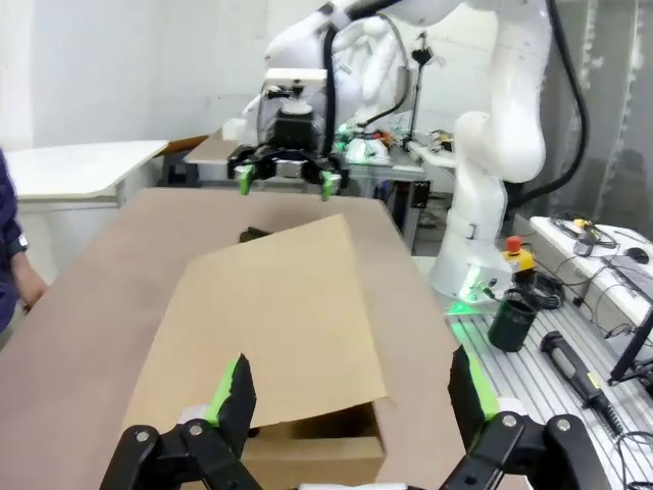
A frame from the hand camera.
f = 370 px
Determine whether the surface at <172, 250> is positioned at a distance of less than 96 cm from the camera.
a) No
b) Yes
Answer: b) Yes
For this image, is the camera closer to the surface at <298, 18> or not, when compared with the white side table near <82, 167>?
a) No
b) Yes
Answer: a) No
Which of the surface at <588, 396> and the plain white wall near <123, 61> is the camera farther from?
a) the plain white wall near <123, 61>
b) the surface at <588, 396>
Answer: a) the plain white wall near <123, 61>
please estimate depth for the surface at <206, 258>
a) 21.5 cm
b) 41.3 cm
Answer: b) 41.3 cm
